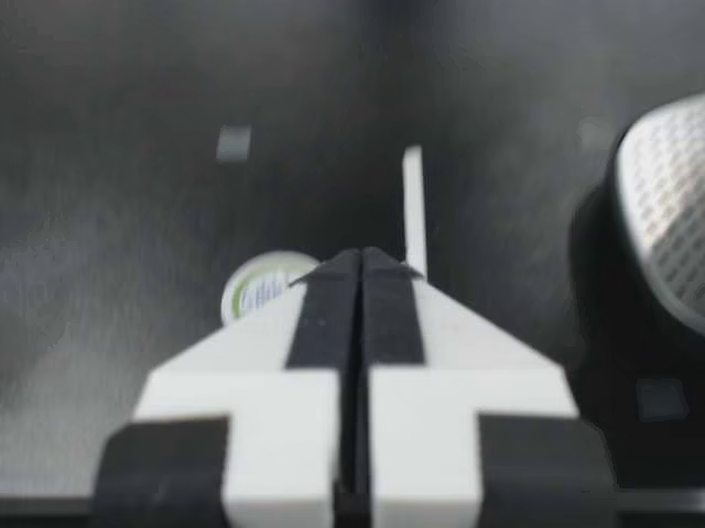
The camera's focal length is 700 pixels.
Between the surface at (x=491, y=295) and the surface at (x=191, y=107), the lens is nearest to the surface at (x=491, y=295).
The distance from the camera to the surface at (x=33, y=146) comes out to 43 centimetres.
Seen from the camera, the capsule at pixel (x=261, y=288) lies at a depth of 33 centimetres.
